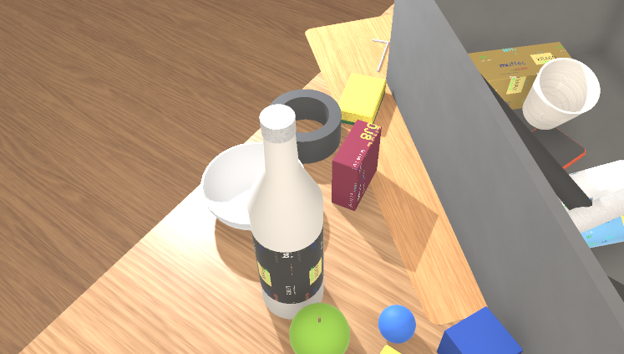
dist the ball at (397, 324) to the spot at pixel (552, 178)? 242 millimetres.
dist the sponge at (362, 99) to the spot at pixel (579, 65)? 313 millimetres.
dist the spot at pixel (23, 10) to the cup at (561, 92)? 2417 millimetres.
dist the spot at pixel (119, 158) to the spot at pixel (52, 70)? 606 millimetres.
dist the spot at pixel (497, 322) to the spot at pixel (366, 187)? 262 millimetres.
